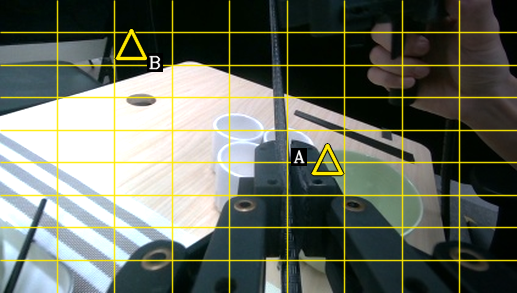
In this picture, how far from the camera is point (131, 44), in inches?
roughly 54.5 in

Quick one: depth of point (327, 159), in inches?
roughly 11.5 in

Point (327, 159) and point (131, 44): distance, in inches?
roughly 56.4 in

